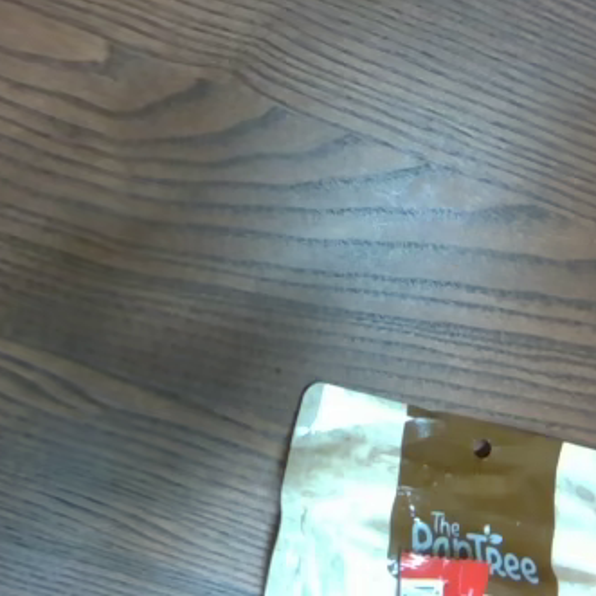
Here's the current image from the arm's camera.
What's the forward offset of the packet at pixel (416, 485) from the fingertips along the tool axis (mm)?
Approx. 111 millimeters.
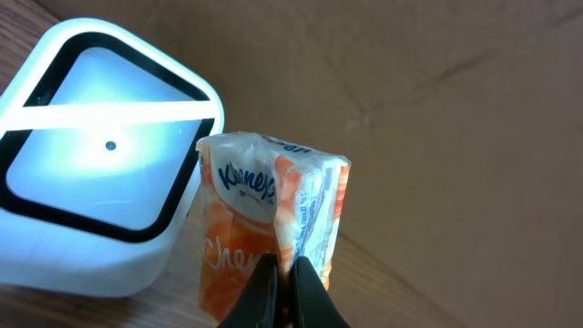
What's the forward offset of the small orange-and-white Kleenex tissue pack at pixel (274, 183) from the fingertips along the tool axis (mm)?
Approx. 6 millimeters.
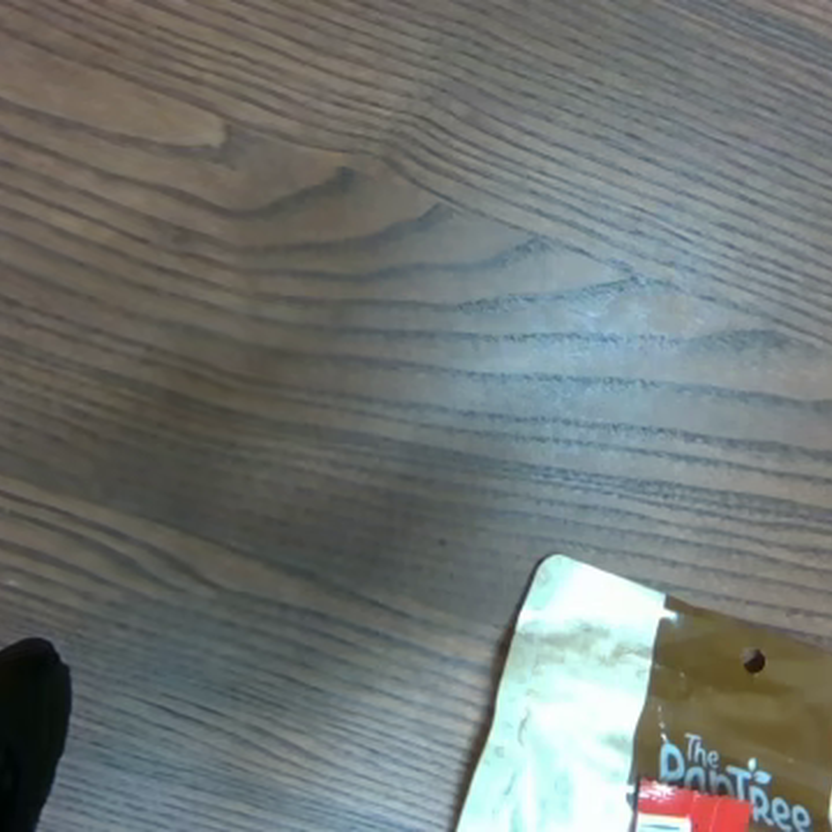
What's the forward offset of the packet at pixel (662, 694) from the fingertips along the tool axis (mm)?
Approx. 103 millimeters.
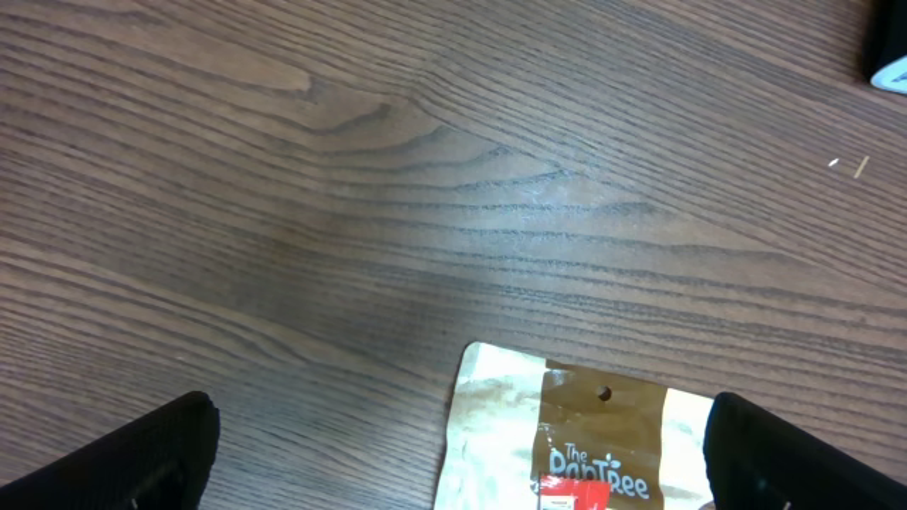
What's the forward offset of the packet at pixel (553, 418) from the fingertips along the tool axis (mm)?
Approx. 112 millimeters.
